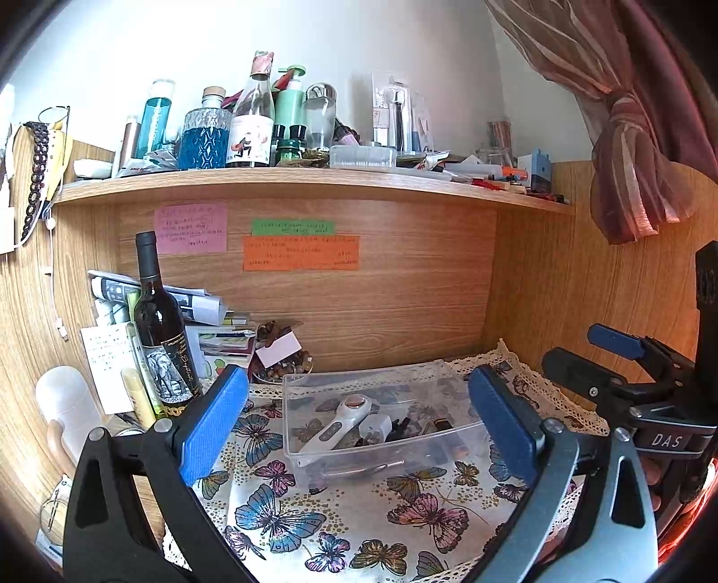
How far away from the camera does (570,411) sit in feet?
1.130

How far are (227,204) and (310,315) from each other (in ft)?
0.830

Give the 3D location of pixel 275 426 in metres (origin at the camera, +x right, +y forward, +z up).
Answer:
(-0.123, 0.355, -0.201)

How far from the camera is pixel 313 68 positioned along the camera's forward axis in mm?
399

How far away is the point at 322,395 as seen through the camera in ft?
1.453

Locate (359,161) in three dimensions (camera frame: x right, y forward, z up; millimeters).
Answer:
(0, 240, 120)

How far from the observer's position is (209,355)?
13.89 inches

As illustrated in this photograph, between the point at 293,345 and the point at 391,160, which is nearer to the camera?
the point at 391,160

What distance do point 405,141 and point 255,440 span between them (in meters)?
0.526

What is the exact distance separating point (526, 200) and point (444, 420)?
34.1 cm

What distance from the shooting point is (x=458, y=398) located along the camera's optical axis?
0.441m

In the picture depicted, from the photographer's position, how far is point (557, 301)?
0.399 meters

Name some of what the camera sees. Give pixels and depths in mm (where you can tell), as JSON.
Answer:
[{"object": "clear plastic box", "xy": [314, 462]}, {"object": "dark wine bottle", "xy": [162, 332], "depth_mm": 265}, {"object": "butterfly cloth", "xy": [341, 529]}, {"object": "small white cube", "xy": [375, 426], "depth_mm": 335}, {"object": "white card", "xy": [276, 356], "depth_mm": 429}]

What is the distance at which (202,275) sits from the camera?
0.437 m

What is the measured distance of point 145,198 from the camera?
11.88 inches

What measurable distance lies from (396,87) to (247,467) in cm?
63.0

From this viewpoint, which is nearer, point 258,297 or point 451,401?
point 451,401

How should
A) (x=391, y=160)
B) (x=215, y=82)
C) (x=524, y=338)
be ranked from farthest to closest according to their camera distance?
(x=524, y=338) > (x=215, y=82) > (x=391, y=160)
